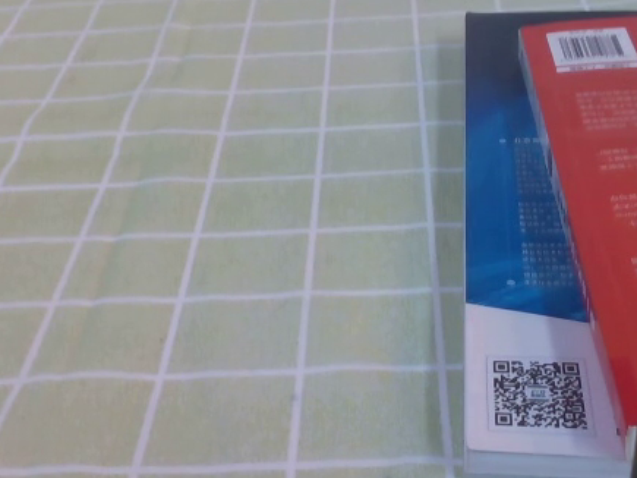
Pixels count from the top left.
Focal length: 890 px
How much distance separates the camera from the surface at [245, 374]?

31.2 cm

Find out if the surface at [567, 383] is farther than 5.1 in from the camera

Yes

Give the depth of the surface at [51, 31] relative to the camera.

56.2 cm

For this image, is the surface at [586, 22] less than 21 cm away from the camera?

No

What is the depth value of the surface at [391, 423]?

28.4 cm

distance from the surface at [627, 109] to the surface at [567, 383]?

14.2 cm

